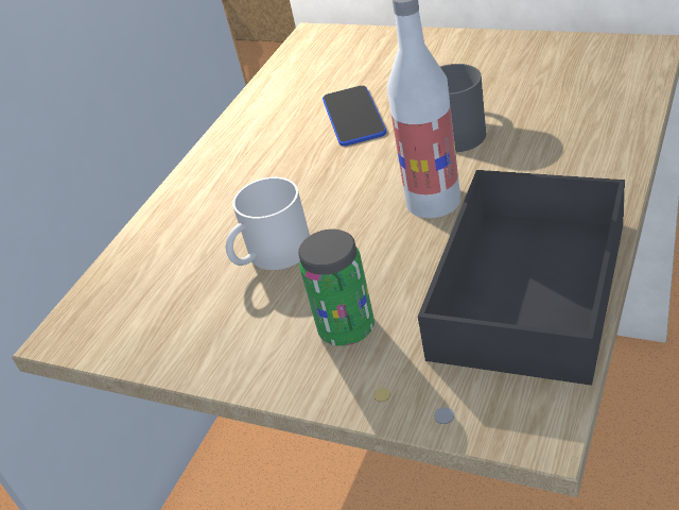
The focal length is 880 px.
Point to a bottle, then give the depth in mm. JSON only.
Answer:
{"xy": [421, 120], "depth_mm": 1089}

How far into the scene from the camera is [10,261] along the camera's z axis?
134.9 centimetres

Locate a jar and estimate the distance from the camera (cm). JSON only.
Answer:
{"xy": [336, 287], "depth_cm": 97.1}

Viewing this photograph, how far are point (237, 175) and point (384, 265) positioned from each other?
0.332 metres

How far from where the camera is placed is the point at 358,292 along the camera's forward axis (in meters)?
0.991

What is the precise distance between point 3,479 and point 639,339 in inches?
51.13

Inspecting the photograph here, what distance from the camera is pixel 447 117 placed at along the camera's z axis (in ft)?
3.626

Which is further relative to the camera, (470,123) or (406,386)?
(470,123)

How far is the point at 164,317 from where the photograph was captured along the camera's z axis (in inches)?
44.67

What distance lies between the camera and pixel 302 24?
1703mm

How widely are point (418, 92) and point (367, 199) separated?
22.2 centimetres

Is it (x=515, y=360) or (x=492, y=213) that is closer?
(x=515, y=360)

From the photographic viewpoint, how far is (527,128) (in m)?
1.308

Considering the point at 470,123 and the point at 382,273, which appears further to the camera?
the point at 470,123

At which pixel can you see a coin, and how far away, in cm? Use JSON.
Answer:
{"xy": [444, 415], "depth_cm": 93.1}

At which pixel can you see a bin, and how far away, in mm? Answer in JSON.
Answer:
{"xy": [526, 276], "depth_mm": 1066}

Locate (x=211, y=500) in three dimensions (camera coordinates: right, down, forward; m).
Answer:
(-0.259, 0.499, 1.801)

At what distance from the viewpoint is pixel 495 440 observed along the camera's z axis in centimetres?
89.8

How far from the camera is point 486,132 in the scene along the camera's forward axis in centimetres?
131.9

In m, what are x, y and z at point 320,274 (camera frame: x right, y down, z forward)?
(-0.020, 0.021, 0.963)

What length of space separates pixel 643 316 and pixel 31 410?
1.229m
